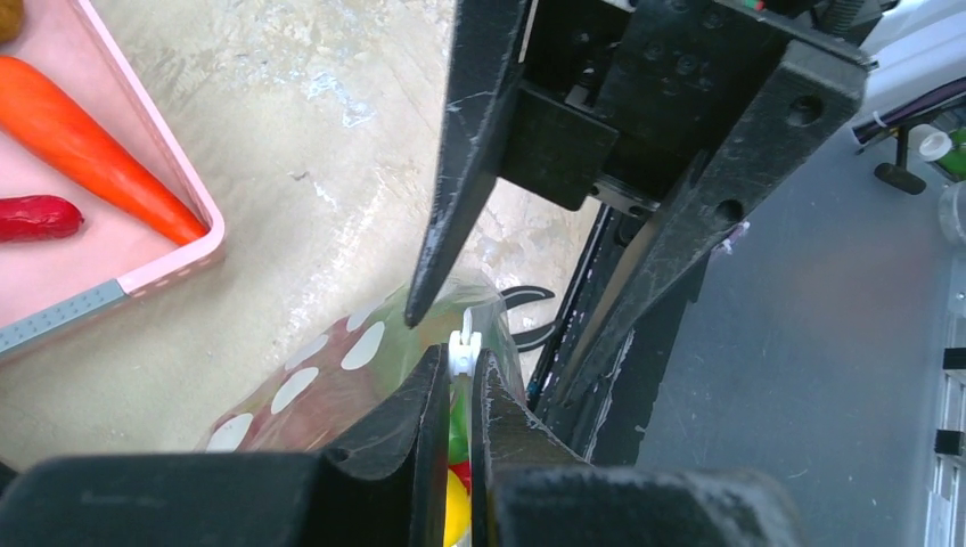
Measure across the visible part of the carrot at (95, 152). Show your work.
Actual span: about 3.8 cm
Edge pixels: (75, 181), (109, 135)
Apparent span = sqrt((109 - 75)^2 + (181 - 135)^2) = 57 px
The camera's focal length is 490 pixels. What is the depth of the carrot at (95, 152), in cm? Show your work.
Distance from the camera = focal length * actual span / apparent span = 490 * 3.8 / 57 = 32.7 cm
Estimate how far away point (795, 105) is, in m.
0.118
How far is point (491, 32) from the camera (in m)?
0.128
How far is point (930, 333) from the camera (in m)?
0.636
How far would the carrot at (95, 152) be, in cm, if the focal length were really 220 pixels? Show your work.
Distance from the camera = focal length * actual span / apparent span = 220 * 3.8 / 57 = 14.7 cm
